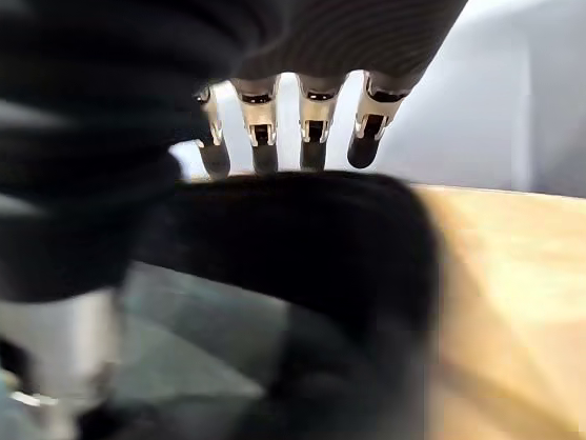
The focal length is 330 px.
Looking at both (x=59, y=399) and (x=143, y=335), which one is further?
(x=143, y=335)

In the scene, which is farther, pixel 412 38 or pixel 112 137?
pixel 412 38

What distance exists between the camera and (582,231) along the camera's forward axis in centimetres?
13.8

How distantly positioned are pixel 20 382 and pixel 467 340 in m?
0.124

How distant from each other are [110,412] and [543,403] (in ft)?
0.420

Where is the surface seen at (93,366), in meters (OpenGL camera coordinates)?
(-0.043, -0.032, -0.071)

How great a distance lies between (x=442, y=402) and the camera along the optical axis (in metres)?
0.099

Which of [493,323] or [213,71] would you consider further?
[493,323]

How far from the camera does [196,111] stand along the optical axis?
0.199ft

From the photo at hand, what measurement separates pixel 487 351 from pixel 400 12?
102 mm

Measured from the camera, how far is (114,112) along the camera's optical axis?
49 mm

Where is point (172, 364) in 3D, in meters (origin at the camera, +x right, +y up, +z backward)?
(-0.042, -0.050, -0.115)

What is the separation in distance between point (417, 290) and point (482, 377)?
37 mm

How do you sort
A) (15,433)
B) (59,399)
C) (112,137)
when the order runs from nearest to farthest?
(112,137), (59,399), (15,433)

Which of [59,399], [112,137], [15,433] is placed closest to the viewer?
[112,137]

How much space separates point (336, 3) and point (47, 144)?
0.188 ft

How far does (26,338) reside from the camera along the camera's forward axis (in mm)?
61

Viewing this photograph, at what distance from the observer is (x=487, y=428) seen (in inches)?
3.63

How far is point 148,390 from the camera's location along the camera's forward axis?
107 mm

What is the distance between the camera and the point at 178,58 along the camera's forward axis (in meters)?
0.051

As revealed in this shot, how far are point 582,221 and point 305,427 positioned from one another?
0.463 ft

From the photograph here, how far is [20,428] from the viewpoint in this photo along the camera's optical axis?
0.100 meters

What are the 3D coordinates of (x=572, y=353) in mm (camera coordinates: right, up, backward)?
(86, -41, -101)
